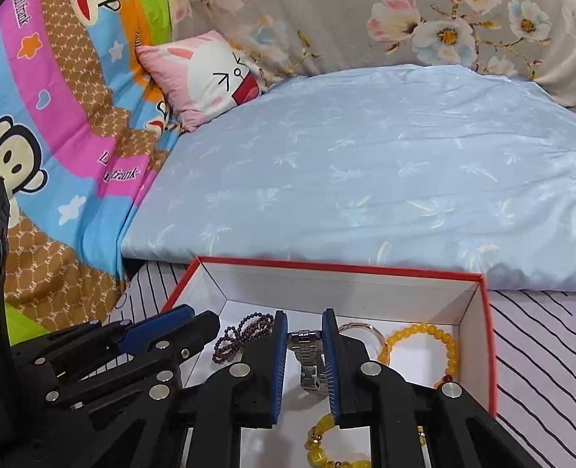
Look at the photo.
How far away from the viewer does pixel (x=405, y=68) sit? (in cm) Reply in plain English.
I'd say 66.8 cm.

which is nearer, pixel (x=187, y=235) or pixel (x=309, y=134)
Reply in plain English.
Pretty sure it's pixel (x=187, y=235).

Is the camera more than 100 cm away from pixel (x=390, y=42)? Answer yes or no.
No

